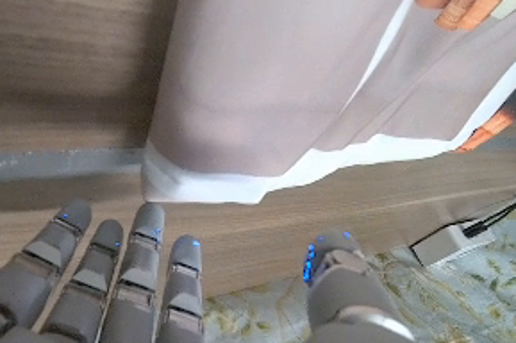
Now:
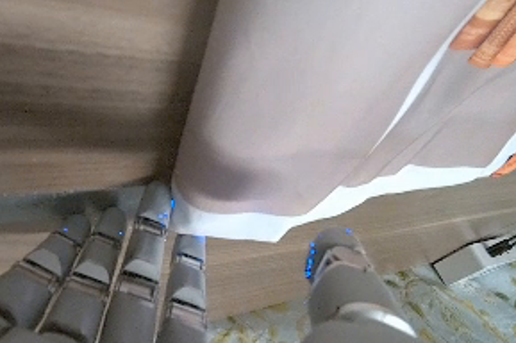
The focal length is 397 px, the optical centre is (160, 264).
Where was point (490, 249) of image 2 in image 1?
[466, 231]
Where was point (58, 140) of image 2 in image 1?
[11, 94]
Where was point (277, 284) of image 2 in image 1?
[257, 264]
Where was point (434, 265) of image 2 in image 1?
[413, 247]
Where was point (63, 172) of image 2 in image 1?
[20, 130]
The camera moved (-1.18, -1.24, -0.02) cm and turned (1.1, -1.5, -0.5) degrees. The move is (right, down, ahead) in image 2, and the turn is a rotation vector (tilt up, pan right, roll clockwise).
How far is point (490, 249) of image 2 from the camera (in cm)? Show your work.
Match in image 1: (466, 231)
Lens distortion: small
Without the rotation = (466, 231) rotated by (-1.1, 1.5, 0.5) degrees = (483, 241)
Shift in y = 241 - 249 = -8 px, too small to triangulate
Depth by eye ~ 69.1 cm
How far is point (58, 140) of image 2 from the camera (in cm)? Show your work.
Match in image 1: (11, 94)
Lens distortion: small, but non-square pixels can throw off triangulation
Depth by eye ~ 14.7 cm
